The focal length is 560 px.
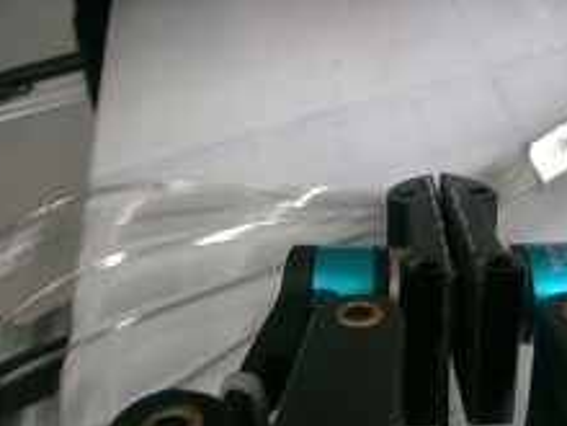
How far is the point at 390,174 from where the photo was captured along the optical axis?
0.480ft

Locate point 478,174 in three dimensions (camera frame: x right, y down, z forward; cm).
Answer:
(5.0, -1.0, 13.7)

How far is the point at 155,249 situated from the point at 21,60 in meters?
1.363

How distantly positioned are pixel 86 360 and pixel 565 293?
116 millimetres

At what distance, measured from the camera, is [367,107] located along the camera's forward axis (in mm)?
162

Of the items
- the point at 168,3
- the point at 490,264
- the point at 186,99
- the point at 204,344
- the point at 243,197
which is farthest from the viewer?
the point at 168,3

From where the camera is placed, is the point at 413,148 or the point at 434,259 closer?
the point at 434,259

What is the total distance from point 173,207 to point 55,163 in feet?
3.475

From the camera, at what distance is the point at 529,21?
162 millimetres

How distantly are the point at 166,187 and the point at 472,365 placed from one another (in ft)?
0.373

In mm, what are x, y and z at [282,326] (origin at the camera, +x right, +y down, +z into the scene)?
(0, 16, 79)

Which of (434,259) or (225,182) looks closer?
(434,259)

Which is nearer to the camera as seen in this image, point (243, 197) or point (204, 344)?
point (204, 344)

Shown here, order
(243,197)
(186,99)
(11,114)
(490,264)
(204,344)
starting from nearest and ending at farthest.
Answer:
(490,264)
(204,344)
(243,197)
(186,99)
(11,114)

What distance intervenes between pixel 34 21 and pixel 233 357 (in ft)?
4.973

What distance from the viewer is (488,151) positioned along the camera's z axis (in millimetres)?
141

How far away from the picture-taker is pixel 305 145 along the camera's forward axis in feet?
0.528

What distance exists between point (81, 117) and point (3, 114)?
0.195 m

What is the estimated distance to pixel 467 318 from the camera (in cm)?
7.6

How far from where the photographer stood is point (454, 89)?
156mm

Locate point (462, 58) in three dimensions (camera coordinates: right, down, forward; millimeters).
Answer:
(54, -47, 162)

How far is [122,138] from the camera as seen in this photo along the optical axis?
0.186 metres

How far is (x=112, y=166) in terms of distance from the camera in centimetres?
18.0
